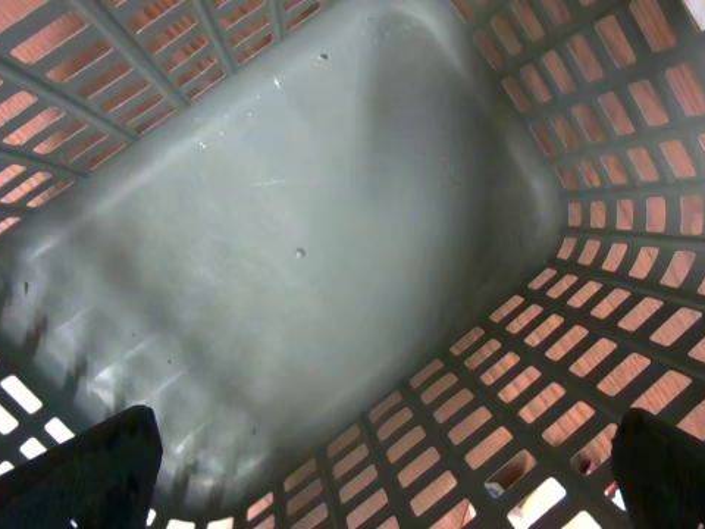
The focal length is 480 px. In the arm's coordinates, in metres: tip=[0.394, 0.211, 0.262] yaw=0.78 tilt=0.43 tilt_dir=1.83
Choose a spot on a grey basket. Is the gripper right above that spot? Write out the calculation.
Grey basket: at (677, 318)
Spot straight below the gripper: (305, 288)
Gap right in the picture ≈ 0.167 m
Gap up in the picture ≈ -0.001 m
Picture right, in the arm's axes = (cos(yaw), sin(yaw)) = (cos(0.78), sin(0.78)) = (0.711, 0.703)
Picture up, in the arm's axes = (-sin(yaw), cos(yaw)) = (-0.703, 0.711)
Move = gap right × picture right + gap up × picture up = 0.167 × (0.711, 0.703) + (-0.001) × (-0.703, 0.711) = (0.119, 0.117) m
Target = tip + move = (0.394, 0.211) + (0.119, 0.117) = (0.513, 0.328) m
Length of the move = √(0.119² + 0.117²) = 0.167 m
Lined up (within 0.02 m)? 0.167 ≥ 0.02, so no
